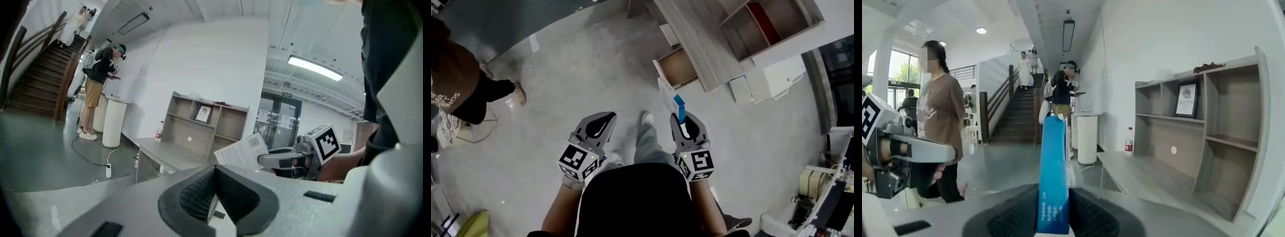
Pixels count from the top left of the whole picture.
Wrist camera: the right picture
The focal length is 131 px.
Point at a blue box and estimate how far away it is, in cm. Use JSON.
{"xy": [1054, 170], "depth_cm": 8.2}
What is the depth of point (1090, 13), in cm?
195.7
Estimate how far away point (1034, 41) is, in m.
2.703
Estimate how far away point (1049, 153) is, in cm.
8.9
